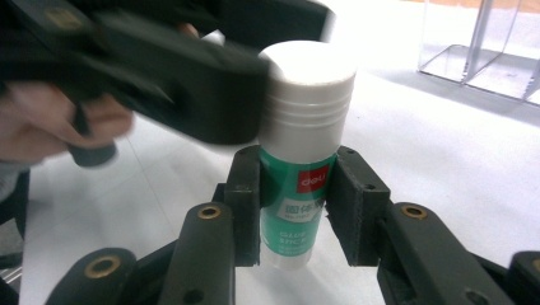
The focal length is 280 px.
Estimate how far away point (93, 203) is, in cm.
24.3
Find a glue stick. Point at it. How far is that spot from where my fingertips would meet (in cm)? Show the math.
Where the fingertips would meet: pixel (291, 168), depth ≈ 11.2 cm
Glue stick: pixel (312, 67), depth ≈ 6.8 cm
Forward = object depth − fingertip depth = 6.8 − 11.2 = -4.4 cm
Right of the fingertips ≈ 0.2 cm
Down from the fingertips ≈ -2.7 cm
Total distance = √(forward² + right² + down²) = √((-4.4)² + 0.2² + (-2.7)²) = 5.2 cm
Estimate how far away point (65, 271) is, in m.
0.199
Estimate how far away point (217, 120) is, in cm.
6.9
